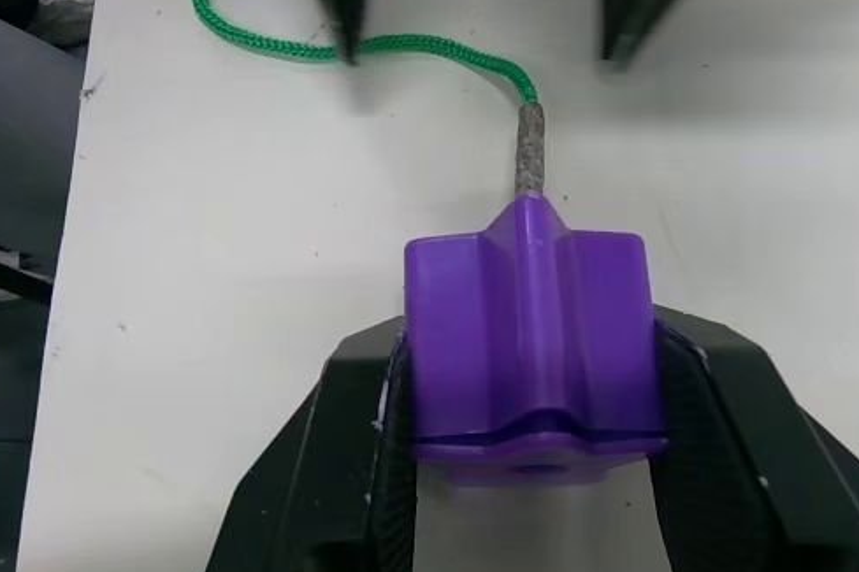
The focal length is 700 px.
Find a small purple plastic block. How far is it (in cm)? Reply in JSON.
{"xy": [531, 311], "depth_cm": 7.7}
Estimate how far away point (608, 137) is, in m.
0.124
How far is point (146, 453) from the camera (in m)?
0.102
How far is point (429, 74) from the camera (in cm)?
12.9
